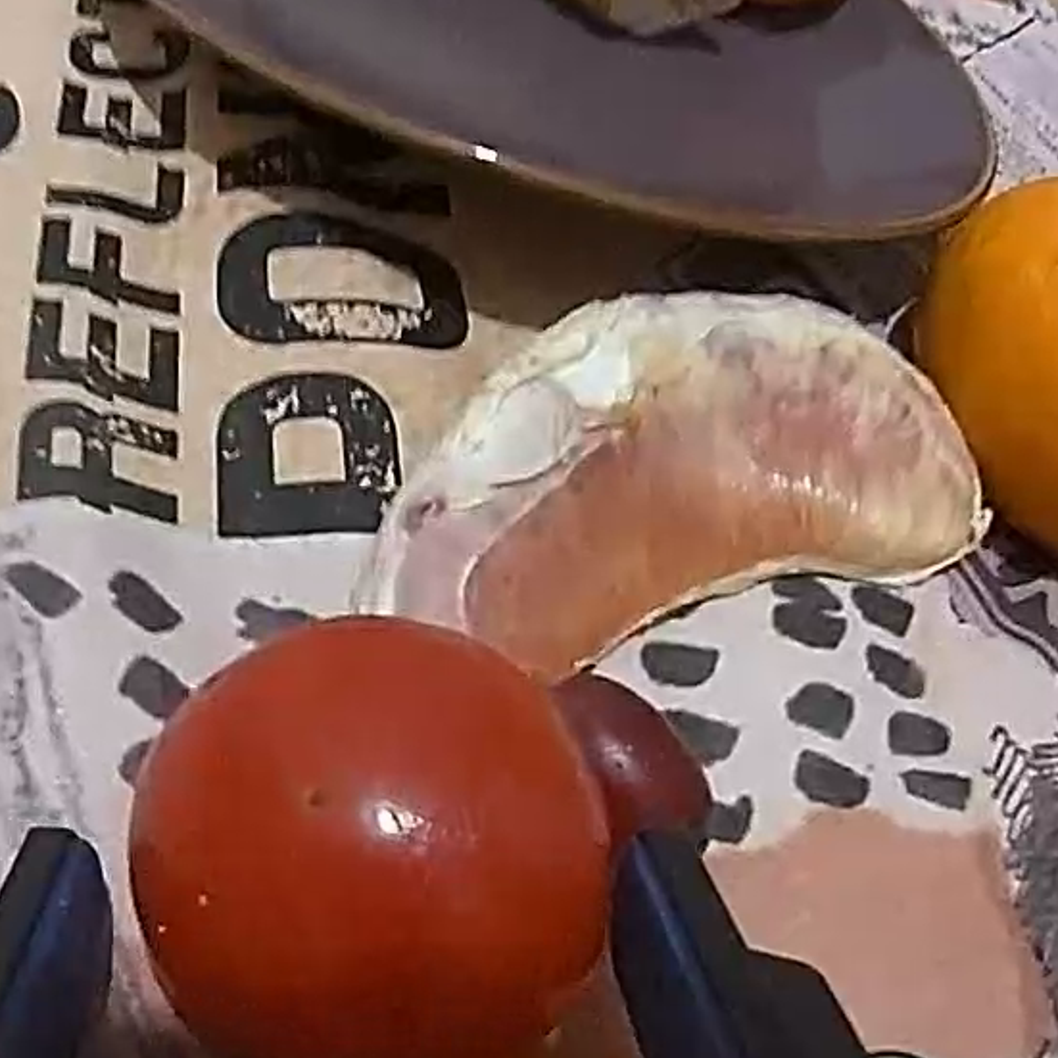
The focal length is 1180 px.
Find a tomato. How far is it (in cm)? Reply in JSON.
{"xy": [375, 863], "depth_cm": 9.9}
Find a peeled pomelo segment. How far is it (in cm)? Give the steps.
Pixel: (651, 456)
Edge pixels: (602, 301), (683, 604)
Span in the image = sqrt((683 - 602)^2 + (604 - 301)^2) = 314 px
Real span: about 4.4 cm
Distance from the camera = focal length * real span / span in the image = 1180 * 4.4 / 314 = 16.5 cm
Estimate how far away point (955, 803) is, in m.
0.149
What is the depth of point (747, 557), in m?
0.164
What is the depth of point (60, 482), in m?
0.156
